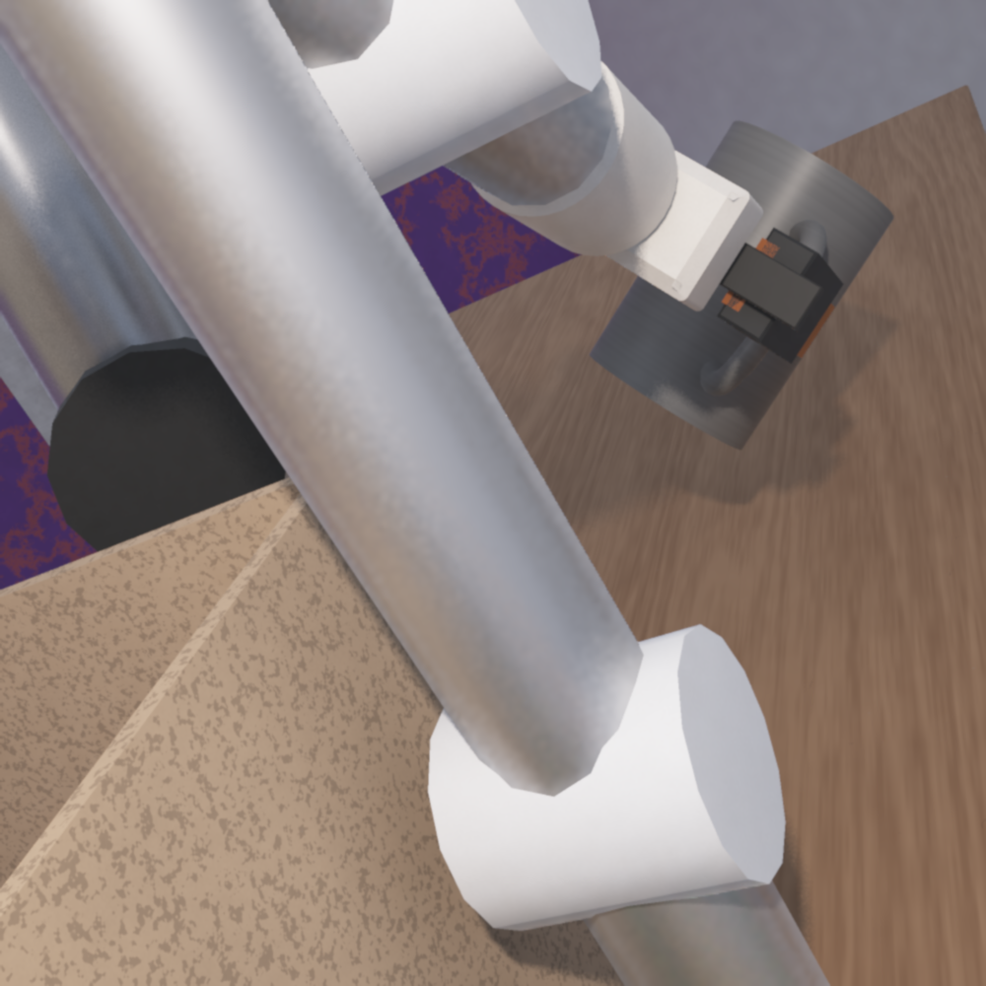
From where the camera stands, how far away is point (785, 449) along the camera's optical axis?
72.8 cm

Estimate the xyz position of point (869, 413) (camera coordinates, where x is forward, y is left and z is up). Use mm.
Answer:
(715, -206, 43)

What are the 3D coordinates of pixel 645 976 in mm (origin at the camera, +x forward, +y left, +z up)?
(288, -34, -106)

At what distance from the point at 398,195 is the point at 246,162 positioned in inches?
153.36

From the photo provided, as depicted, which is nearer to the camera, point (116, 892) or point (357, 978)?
point (116, 892)

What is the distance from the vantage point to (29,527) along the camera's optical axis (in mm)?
3446

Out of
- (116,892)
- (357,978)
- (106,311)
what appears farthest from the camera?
(106,311)

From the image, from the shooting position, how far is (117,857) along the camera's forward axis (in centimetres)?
22.7

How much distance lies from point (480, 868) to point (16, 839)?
0.733 feet

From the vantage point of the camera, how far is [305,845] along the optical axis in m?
0.271

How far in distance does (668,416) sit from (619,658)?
1.982 ft

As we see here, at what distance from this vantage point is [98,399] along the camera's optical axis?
1.889 ft

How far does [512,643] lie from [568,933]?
5.48 inches

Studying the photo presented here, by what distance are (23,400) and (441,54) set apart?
3.142 meters

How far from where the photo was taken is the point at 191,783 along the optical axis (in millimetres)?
248

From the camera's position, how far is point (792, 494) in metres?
0.679

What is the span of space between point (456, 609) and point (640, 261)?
175mm

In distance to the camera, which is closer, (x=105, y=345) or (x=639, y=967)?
(x=639, y=967)

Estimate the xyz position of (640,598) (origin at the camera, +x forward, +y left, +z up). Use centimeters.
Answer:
(66.4, -7.5, -5.3)

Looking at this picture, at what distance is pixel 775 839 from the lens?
0.281 metres

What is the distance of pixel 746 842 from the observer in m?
0.265

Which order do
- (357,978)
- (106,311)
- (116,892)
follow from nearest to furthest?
(116,892) < (357,978) < (106,311)

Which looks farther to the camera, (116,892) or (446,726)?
(446,726)
